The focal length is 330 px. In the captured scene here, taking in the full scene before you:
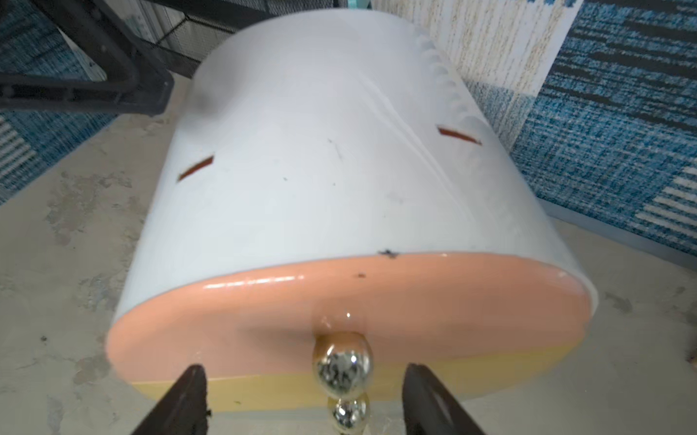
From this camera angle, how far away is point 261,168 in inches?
4.84

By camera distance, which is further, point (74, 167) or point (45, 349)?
point (74, 167)

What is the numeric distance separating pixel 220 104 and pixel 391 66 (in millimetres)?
89

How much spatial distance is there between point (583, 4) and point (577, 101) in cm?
8.9

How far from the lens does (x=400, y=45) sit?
0.19m

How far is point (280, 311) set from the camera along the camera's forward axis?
0.10m

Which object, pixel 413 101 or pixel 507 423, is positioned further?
pixel 507 423

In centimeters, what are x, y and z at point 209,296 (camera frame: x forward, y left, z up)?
(10.1, 4.5, -2.3)

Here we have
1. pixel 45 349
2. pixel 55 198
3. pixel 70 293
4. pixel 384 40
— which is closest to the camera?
pixel 384 40

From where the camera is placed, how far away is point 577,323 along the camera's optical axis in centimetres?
14.0

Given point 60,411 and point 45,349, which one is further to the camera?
point 45,349

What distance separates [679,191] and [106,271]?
64.2 cm

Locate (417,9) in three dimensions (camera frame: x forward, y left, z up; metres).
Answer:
(0.370, -0.075, 0.218)

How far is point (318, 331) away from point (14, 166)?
66.3 cm

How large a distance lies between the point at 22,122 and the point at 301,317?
2.119ft

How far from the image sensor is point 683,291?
37.3 centimetres

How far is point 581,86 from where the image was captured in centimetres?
35.4

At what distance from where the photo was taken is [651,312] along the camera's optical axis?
36.1 cm

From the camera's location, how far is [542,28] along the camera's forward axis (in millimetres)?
333

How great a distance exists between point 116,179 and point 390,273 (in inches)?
20.35

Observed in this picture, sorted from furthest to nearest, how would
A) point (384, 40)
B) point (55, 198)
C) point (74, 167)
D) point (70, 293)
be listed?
point (74, 167)
point (55, 198)
point (70, 293)
point (384, 40)

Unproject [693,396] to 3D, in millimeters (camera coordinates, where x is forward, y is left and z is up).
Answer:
(323, -284, -138)

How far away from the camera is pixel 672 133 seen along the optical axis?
34.8cm
